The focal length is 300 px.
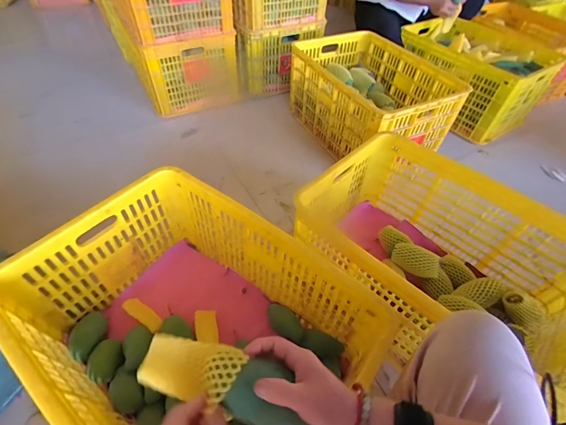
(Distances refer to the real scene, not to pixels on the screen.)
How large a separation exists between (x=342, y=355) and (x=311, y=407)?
1.520ft

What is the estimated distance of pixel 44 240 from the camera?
57.9cm

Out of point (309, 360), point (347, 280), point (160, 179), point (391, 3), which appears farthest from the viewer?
point (391, 3)

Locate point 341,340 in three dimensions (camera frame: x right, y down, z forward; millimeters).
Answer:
(133, 291, 692)

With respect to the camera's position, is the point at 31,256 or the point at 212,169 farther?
the point at 212,169

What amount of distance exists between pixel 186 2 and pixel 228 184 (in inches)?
28.73

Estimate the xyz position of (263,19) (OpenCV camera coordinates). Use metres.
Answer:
(-0.088, -0.854, 1.342)

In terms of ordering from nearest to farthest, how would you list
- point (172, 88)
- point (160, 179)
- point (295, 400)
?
point (295, 400) → point (160, 179) → point (172, 88)

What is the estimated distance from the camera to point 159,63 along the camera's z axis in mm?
1290

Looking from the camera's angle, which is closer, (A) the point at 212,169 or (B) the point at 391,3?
(A) the point at 212,169

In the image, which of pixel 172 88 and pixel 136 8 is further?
pixel 172 88

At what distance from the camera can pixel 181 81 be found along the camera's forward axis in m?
1.399

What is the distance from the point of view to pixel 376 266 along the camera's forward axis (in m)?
0.579

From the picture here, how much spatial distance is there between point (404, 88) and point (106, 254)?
1355mm

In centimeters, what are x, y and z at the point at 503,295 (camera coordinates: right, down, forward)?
(56.0, 21.0, 77.3)

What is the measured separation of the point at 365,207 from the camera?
104.8 cm

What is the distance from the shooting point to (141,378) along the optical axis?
1.085ft

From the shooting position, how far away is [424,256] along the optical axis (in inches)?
32.42

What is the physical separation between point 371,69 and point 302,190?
1137 millimetres

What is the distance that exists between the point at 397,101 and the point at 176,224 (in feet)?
3.911

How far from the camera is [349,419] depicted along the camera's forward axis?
30.3 centimetres

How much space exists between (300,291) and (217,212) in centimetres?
26.2

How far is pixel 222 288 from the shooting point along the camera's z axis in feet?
2.761
